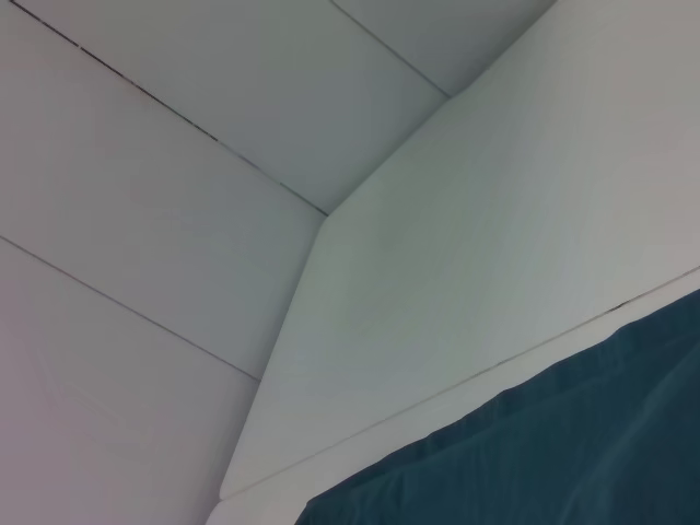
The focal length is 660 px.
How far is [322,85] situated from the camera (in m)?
1.09

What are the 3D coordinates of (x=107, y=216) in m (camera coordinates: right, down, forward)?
(-0.399, -0.079, 1.070)

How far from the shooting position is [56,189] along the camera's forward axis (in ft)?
3.40

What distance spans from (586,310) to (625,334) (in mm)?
49

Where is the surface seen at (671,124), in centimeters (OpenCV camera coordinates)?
(24.5, -11.0, 52.2)

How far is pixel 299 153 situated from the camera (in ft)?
3.99

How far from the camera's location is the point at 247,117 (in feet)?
3.84

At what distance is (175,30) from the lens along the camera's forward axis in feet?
3.47

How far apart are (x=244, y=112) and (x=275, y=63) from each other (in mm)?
123

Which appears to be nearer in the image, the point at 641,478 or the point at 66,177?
the point at 641,478

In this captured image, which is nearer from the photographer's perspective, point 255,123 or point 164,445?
point 164,445

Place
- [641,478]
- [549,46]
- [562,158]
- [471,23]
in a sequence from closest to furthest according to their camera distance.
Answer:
[641,478], [562,158], [549,46], [471,23]

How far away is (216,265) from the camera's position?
3.776ft

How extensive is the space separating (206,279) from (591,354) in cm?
79.5

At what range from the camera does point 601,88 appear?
2.150 ft

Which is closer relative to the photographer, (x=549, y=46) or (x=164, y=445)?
(x=549, y=46)

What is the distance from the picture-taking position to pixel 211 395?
3.474 ft

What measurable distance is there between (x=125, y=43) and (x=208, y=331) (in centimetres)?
49.3

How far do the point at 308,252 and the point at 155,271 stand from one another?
31.2 cm

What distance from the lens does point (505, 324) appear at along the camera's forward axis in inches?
22.16

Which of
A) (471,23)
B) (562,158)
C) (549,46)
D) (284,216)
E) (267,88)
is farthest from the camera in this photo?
(284,216)

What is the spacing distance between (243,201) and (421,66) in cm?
41.8

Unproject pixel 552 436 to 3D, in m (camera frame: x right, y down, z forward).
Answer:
(0.129, 0.113, 0.440)
